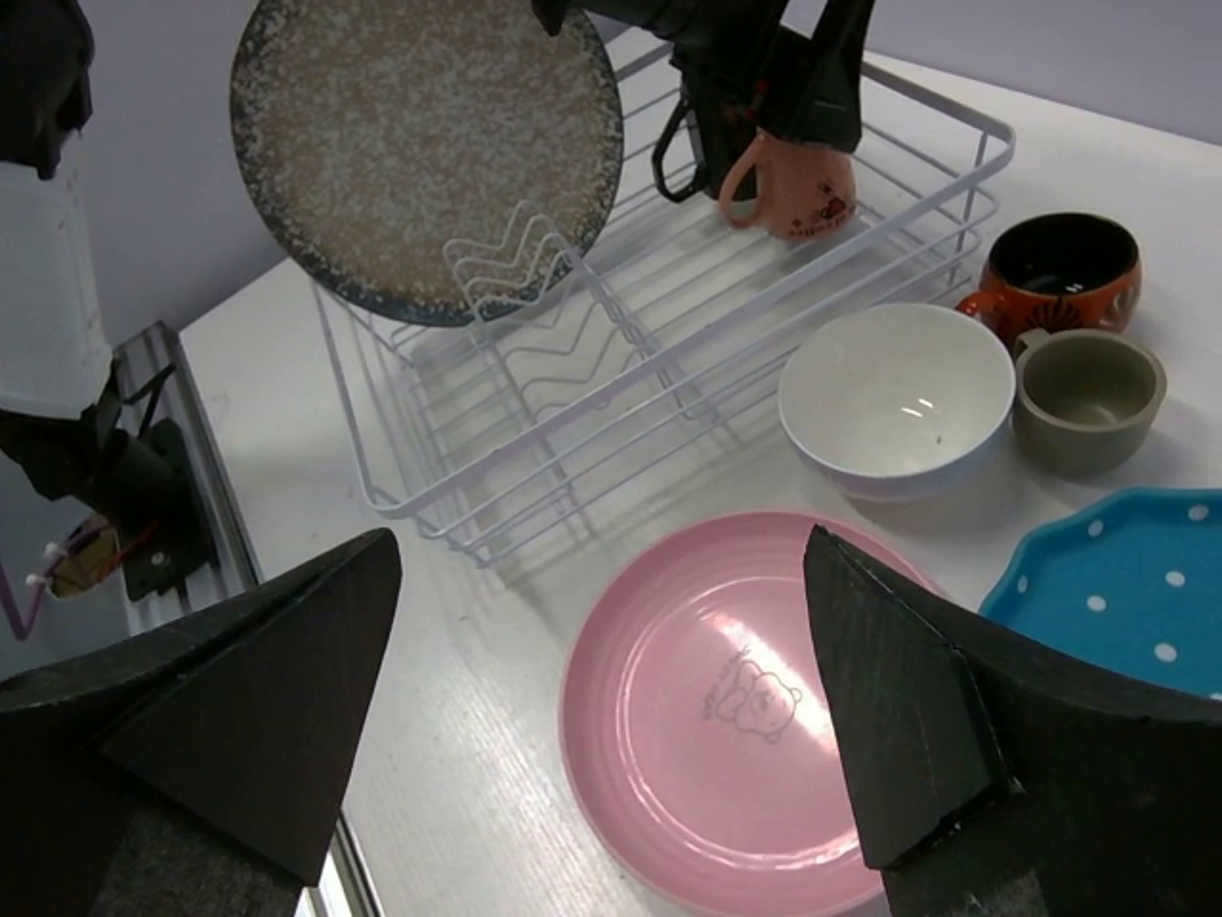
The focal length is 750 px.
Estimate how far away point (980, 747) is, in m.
0.074
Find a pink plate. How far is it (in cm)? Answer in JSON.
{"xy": [697, 740], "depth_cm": 37.3}
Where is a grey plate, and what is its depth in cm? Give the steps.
Pixel: (396, 123)
Edges: (239, 163), (621, 163)
Size in pixels = 621 − 239 = 382 px
True size ≈ 27.3 cm
Depth = focal length × true size / size in pixels = 750 × 27.3 / 382 = 53.6 cm
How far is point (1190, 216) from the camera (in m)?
0.473
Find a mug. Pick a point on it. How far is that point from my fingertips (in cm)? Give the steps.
Where the fingertips would meet: pixel (598, 548), depth ≈ 14.9 cm
Mug: pixel (804, 180), depth ≈ 50.6 cm
Forward = object depth − fingertip depth = 50.6 − 14.9 = 35.7 cm
Right of the fingertips ≈ 12.6 cm
Down from the fingertips ≈ -20.4 cm
Distance = √(forward² + right² + down²) = √(35.7² + 12.6² + (-20.4)²) = 43.0 cm
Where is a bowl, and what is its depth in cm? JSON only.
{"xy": [898, 392], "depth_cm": 42.9}
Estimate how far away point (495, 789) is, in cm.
39.7
